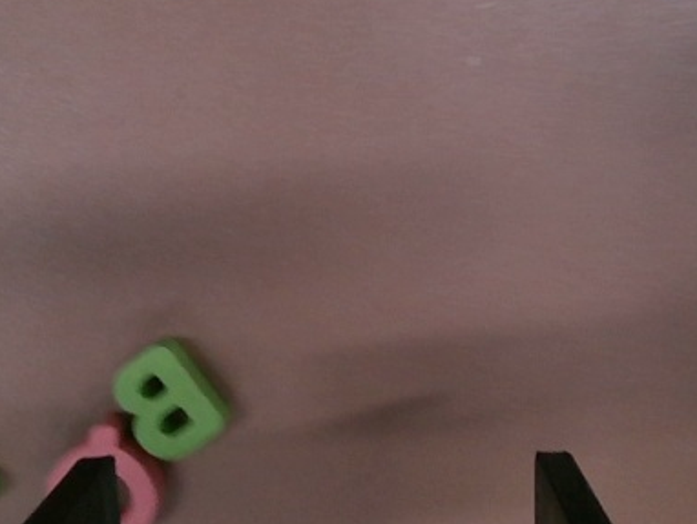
The camera is separated from the spot at pixel <615, 506> by 212 millimeters.
The camera is separated from the spot at pixel <28, 41> by 194 millimeters.
The camera is separated from the spot at pixel <539, 280> by 199 millimeters.
The camera is separated from the spot at pixel <157, 439> by 208 millimeters.
The camera is separated from the spot at pixel <650, 146> by 189 millimeters.
The camera is separated from the spot at pixel <52, 190> by 202 millimeters.
Looking through the camera, the spot at pixel <405, 134> is about 193 millimeters away.
